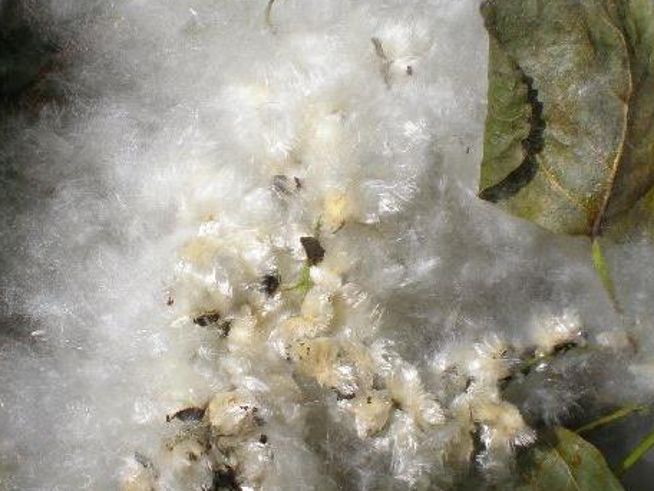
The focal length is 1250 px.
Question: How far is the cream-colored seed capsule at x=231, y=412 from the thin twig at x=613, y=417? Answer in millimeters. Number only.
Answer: 75

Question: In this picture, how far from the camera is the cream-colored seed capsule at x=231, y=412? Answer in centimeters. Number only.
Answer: 23.7

